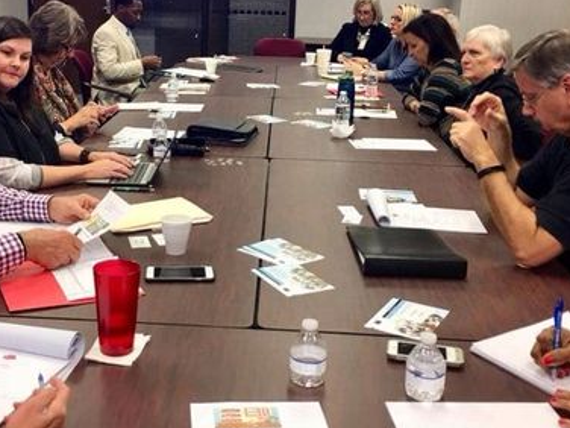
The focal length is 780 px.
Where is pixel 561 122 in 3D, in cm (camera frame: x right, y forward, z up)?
(75, 216, 25)

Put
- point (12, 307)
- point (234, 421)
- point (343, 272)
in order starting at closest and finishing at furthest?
point (234, 421) < point (12, 307) < point (343, 272)

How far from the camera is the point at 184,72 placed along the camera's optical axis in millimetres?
5448

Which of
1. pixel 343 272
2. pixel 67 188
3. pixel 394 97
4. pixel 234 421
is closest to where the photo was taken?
pixel 234 421

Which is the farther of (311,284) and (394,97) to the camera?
(394,97)

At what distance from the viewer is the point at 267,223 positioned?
225 centimetres

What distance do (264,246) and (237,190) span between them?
0.57m

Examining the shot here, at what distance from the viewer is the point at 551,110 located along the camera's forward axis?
2.14 metres

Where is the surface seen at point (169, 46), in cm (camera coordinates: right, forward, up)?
(-144, 964, 208)

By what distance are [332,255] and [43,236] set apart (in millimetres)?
728

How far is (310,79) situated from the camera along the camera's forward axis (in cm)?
561

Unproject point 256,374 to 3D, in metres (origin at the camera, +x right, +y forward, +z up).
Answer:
(-0.05, 1.40, -0.29)

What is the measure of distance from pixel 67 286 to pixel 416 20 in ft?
11.2

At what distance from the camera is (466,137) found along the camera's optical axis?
2.39 m

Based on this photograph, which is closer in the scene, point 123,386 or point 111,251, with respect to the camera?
point 123,386

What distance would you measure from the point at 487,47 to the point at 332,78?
1949 millimetres

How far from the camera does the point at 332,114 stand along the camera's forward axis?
164 inches

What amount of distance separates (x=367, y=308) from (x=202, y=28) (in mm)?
8261

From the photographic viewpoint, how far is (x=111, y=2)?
903 cm

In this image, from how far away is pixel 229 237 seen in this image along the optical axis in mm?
2114

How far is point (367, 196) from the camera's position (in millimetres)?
2505

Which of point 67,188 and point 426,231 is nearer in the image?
point 426,231

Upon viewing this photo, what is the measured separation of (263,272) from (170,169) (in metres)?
1.06
